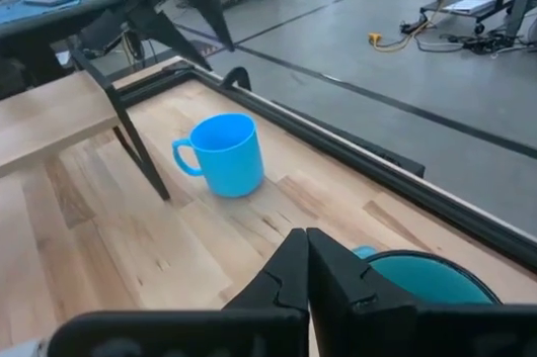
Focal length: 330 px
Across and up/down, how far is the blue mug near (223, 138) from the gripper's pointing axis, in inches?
Left: 3.0 in, down: 1.9 in
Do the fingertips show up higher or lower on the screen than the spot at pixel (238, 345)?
Higher
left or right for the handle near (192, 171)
Left
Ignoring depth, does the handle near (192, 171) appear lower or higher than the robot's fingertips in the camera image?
Higher
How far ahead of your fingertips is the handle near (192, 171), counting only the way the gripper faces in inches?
13.9 in
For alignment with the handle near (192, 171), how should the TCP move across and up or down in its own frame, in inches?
Left: 4.9 in, down: 3.7 in
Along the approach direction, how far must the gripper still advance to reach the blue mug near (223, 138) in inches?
14.1 in
